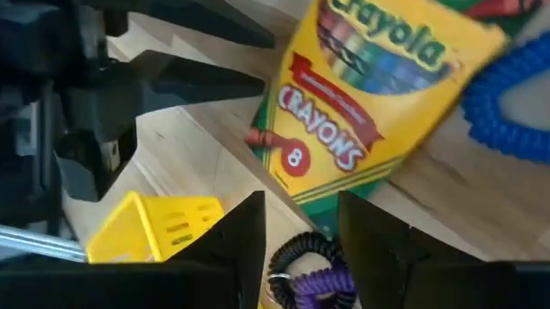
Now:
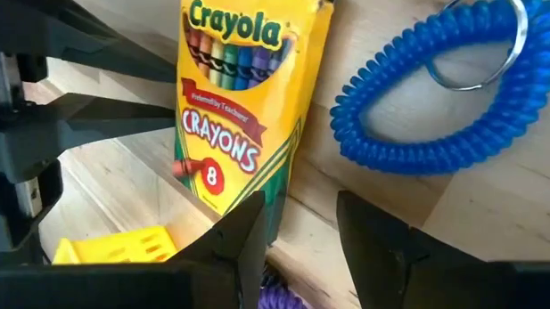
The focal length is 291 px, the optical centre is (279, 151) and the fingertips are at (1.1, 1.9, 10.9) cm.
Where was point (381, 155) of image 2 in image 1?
[523, 140]
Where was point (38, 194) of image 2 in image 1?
[117, 150]
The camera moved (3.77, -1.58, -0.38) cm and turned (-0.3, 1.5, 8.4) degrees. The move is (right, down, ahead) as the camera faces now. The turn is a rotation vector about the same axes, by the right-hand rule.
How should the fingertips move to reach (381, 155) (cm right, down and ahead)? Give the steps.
Same point in image 1: (523, 140)
Lens distortion: small
With the camera's turn undone = (523, 140) rotated by (0.3, -1.5, -8.4) degrees = (506, 104)
Parallax in x = 506 − 381 = 125 px
Pixels from centre = 506 − 279 = 227 px
Depth = (focal length × move right − pixels from centre × move ahead) / parallax = (291 × 3.77 − 227 × (-0.38)) / 125 = (1097.07 − (-86.26)) / 125 = 1183.33 / 125 = 9.5 cm
Right of the camera = (x − centre x) × depth / focal length = (381 − 279) × 9.5 / 291 = 3.3 cm
Down from the camera = (y − centre y) × depth / focal length = (155 − 151) × 9.5 / 291 = 0.1 cm
From the fingertips = (right, down, depth) − fingertips = (3.3, 0.1, 9.5) − (1.1, 1.9, 10.9) = (2.2, -1.8, -1.4) cm
Between the fingers? no
